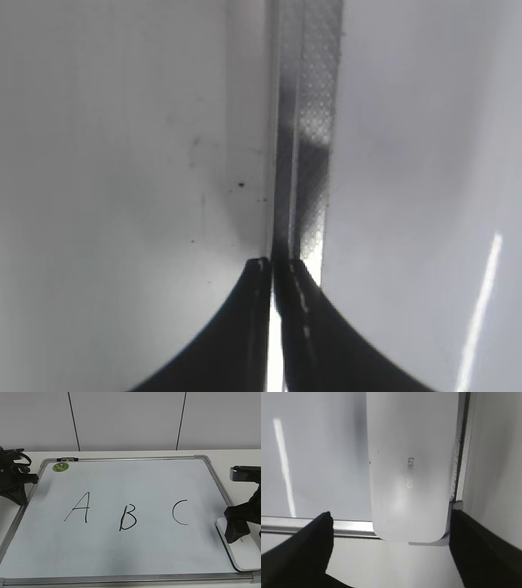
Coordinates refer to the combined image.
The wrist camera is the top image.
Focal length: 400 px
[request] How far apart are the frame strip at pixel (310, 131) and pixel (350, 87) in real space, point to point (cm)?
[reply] It's about 1.6 cm.
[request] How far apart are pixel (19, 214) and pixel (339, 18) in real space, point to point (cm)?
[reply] It's about 10.8 cm.
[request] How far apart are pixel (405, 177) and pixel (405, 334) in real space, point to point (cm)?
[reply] It's about 5.7 cm.
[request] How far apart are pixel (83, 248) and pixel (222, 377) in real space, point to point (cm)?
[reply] It's about 8.1 cm.
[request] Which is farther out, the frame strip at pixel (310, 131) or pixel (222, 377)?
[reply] The frame strip at pixel (310, 131).
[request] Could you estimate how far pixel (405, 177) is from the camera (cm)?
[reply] The depth is 12.0 cm.
